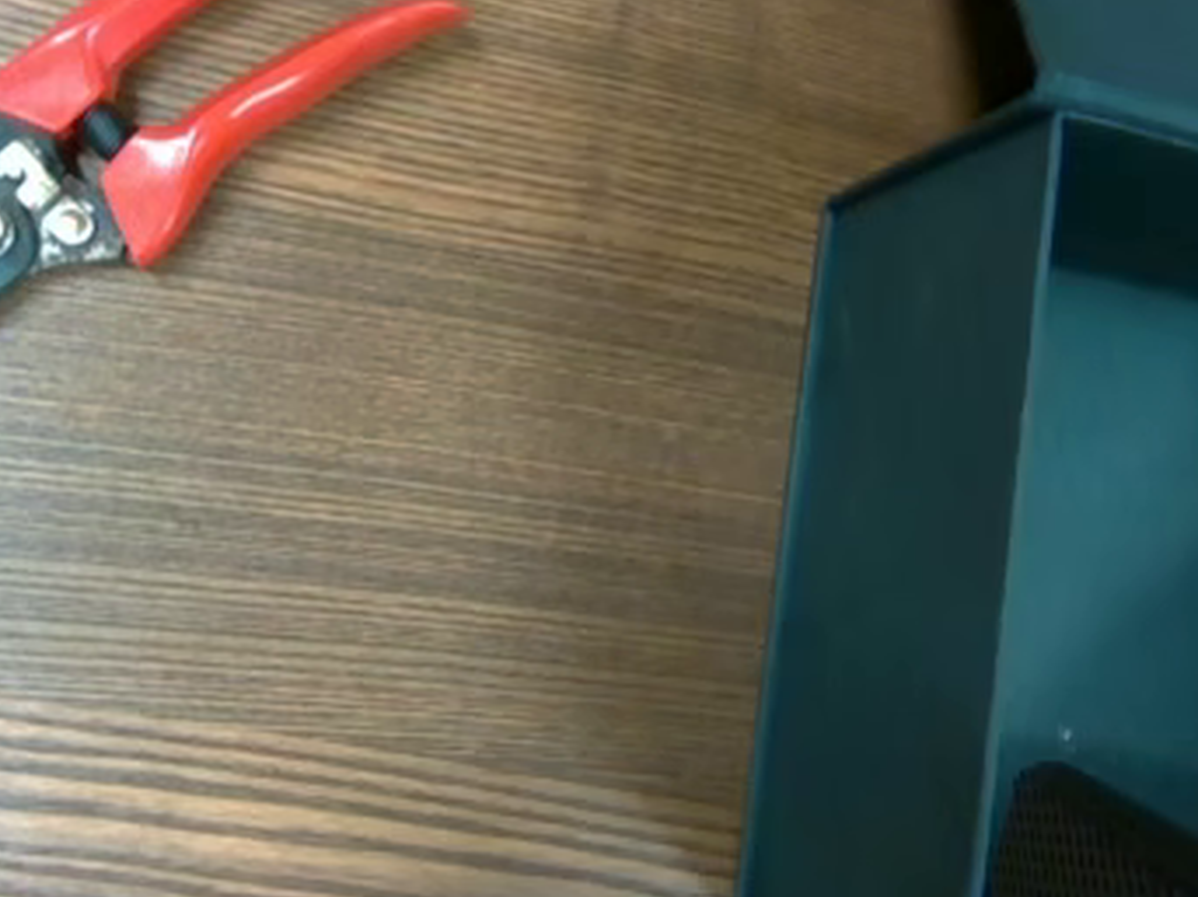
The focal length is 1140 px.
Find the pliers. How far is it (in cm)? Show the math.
Pixel: (75, 186)
Opposite edges: (10, 63), (159, 261)
Apparent size = sqrt((159 - 10)^2 + (261 - 63)^2) = 248 px
Physical size ≈ 5.1 cm
Distance from the camera = focal length * physical size / apparent size = 1140 * 5.1 / 248 = 23.4 cm
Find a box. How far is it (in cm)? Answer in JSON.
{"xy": [1185, 556], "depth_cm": 30.6}
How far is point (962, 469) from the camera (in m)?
0.223
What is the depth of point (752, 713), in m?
0.279
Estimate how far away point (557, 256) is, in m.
0.276
